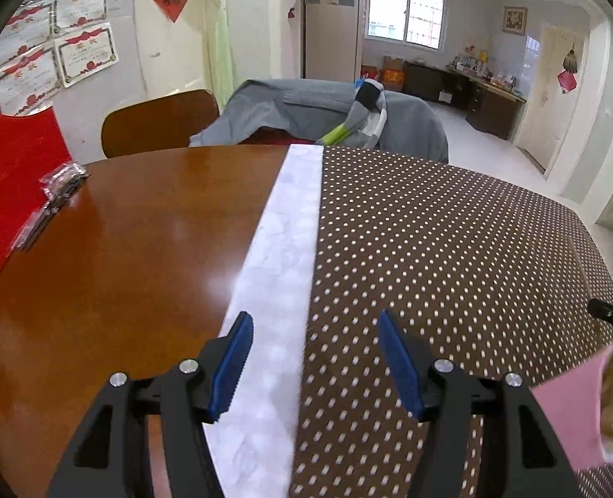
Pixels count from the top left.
Input: How far would I have to move to get from pixel [522, 254] to the chair @ [159, 121] in a straight line (metres)? Leave out the unit.
Output: 0.795
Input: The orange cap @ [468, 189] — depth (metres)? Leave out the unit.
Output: not in the image
Input: Between pixel [132, 126] and pixel [497, 287], what's closest to the camera?
Output: pixel [497, 287]
Input: Identify the one closer to the camera: pixel [334, 48] or the grey jacket @ [312, 111].
Output: grey jacket @ [312, 111]
